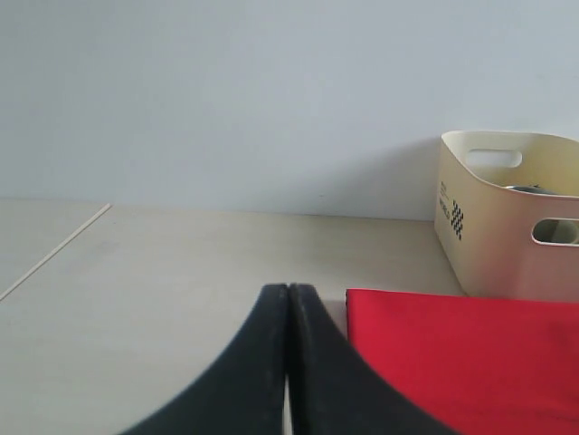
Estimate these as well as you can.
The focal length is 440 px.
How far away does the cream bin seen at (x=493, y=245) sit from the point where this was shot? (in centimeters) About 44.4 cm.
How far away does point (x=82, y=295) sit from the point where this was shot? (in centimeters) About 48.2 cm.
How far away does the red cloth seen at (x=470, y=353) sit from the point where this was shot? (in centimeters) About 38.3 cm.
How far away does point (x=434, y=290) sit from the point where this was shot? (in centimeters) About 50.1 cm.
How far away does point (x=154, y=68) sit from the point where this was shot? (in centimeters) About 60.4 cm.
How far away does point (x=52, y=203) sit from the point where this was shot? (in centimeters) About 70.6 cm.
